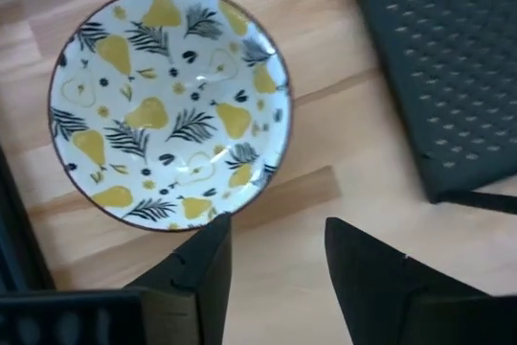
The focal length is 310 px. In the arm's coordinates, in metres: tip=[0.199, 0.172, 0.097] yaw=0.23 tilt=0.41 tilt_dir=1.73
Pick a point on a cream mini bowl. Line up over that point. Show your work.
Cream mini bowl: at (170, 109)
Where the gripper would land: (266, 212)
Gap right in the image ≈ -0.061 m
Gap up in the image ≈ 0.066 m
Image right, in the arm's axes = (cos(yaw), sin(yaw)) = (cos(0.23), sin(0.23)) = (0.974, 0.228)
Image up, in the arm's axes = (-sin(yaw), cos(yaw)) = (-0.228, 0.974)
Move = gap right * image right + gap up * image up = -0.061 * (0.974, 0.228) + 0.066 * (-0.228, 0.974) = (-0.074, 0.050) m
Target = tip + move = (0.199, 0.172) + (-0.074, 0.050) = (0.125, 0.222) m
Length of the move = sqrt((-0.074)^2 + 0.050^2) = 0.089 m
Already lined up (within 0.02 m)? 0.089 >= 0.02, so no
